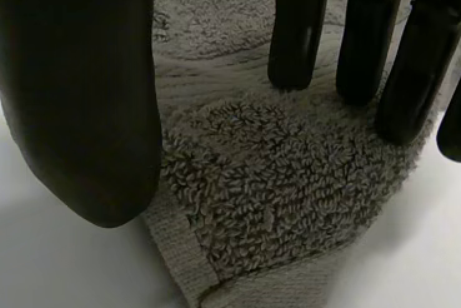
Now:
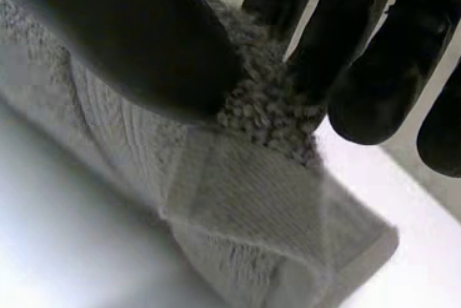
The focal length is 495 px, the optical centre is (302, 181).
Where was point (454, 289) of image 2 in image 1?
out of view
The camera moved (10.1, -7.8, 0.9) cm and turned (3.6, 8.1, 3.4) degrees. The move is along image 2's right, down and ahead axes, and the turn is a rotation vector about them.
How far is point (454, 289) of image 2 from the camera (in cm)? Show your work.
Match in image 1: out of view, so can't triangulate
Depth ≈ 45.4 cm
